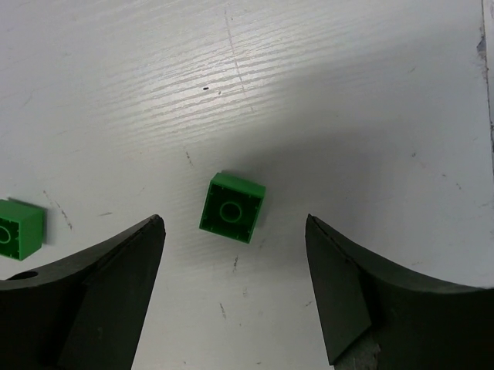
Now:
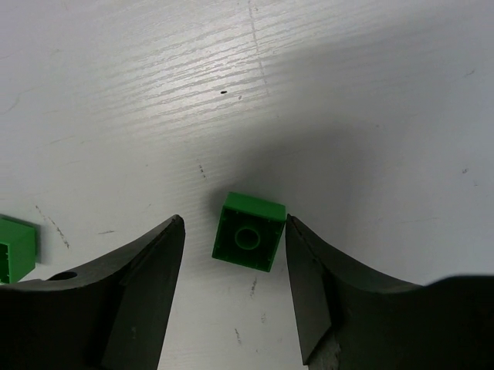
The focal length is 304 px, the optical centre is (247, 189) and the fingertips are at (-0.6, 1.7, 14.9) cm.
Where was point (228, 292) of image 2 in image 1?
[213, 269]
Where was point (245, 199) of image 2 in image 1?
[230, 177]
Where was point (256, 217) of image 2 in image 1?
[239, 193]
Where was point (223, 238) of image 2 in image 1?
[209, 210]
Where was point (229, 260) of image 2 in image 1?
[214, 231]
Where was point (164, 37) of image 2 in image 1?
[155, 42]
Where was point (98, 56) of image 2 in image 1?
[100, 59]
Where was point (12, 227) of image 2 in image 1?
[22, 208]
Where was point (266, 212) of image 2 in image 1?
[247, 189]
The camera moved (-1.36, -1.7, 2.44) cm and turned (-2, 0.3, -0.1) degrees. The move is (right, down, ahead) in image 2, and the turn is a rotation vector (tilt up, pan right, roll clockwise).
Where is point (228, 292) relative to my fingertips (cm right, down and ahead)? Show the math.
Match in image 1: (213, 269)
Lens distortion: small
Corrected for the turn = (213, 269) rotated by (2, -0.3, 0.1) degrees = (212, 258)
Parallax in y = 258 - 292 = -34 px
Pixels from centre = 258 - 189 = 69 px
Depth = (focal length * move down - pixels from centre * move ahead) / parallax = (304 * (-1.7) - 69 * 2.44) / (-34) = (-516.8 - 168.36) / (-34) = -685.16 / (-34) = 20.2 cm
Right of the camera = (x - centre x) * depth / focal length = (228 - 247) * 20.2 / 304 = -1.3 cm
Down from the camera = (y - centre y) * depth / focal length = (292 - 189) * 20.2 / 304 = 6.8 cm
From the fingertips = (right, down, depth) - fingertips = (-1.3, 6.8, 20.2) - (-0.6, 1.7, 14.9) = (-0.7, 5.1, 5.3) cm
Between the fingers? no
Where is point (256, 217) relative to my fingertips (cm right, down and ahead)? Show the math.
Match in image 1: (239, 193)
Lens distortion: small
Corrected for the turn = (239, 193) rotated by (2, -0.3, 0.1) degrees = (237, 182)
Parallax in y = 182 - 217 = -35 px
Pixels from centre = 182 - 189 = -7 px
Depth = (focal length * move down - pixels from centre * move ahead) / parallax = (304 * (-1.7) - (-7) * 2.44) / (-35) = (-516.8 - (-17.08)) / (-35) = -499.72 / (-35) = 14.3 cm
Right of the camera = (x - centre x) * depth / focal length = (256 - 247) * 14.3 / 304 = 0.4 cm
Down from the camera = (y - centre y) * depth / focal length = (217 - 189) * 14.3 / 304 = 1.3 cm
From the fingertips = (right, down, depth) - fingertips = (0.4, 1.3, 14.3) - (-0.6, 1.7, 14.9) = (1.0, -0.4, -0.6) cm
Between the fingers? yes
